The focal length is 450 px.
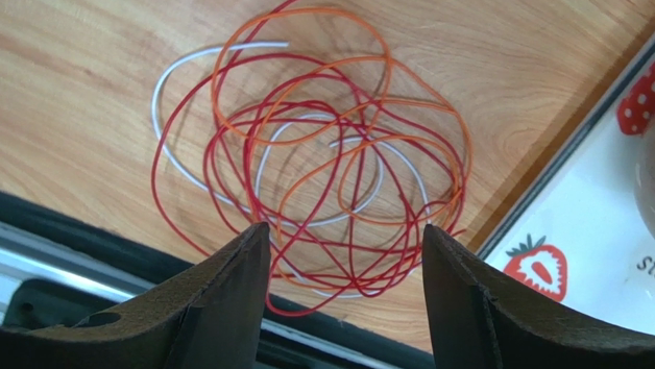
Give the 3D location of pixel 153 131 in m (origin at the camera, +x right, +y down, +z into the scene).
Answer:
(-0.091, -0.028, 0.242)

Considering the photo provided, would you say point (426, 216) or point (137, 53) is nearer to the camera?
point (137, 53)

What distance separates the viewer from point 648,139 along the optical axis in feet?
0.731

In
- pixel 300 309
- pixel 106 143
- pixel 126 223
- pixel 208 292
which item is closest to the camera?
pixel 208 292

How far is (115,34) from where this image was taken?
8.56 inches

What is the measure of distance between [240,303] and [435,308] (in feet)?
0.175

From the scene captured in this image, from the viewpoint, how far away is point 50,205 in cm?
25.9

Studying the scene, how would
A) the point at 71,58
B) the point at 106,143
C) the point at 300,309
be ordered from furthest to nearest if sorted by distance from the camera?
the point at 300,309 > the point at 106,143 > the point at 71,58

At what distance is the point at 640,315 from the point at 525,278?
4.36 inches

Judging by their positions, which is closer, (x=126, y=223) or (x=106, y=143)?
(x=106, y=143)

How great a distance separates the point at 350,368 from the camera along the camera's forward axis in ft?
1.108

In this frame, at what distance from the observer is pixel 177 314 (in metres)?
0.075

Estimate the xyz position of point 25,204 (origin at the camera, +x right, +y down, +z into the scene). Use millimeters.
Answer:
(-170, 11, 260)

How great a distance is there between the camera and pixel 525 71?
0.237 m

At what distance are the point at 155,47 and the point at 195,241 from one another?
115 mm

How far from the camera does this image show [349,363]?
34.1 centimetres

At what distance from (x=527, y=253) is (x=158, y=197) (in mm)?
233

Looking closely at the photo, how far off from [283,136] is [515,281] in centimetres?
17.2

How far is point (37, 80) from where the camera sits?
22.5cm

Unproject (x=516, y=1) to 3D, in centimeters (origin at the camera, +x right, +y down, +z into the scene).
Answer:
(9.5, -9.2, 21.9)

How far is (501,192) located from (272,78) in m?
0.153

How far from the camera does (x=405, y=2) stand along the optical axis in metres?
0.217

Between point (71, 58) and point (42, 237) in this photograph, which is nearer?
point (71, 58)
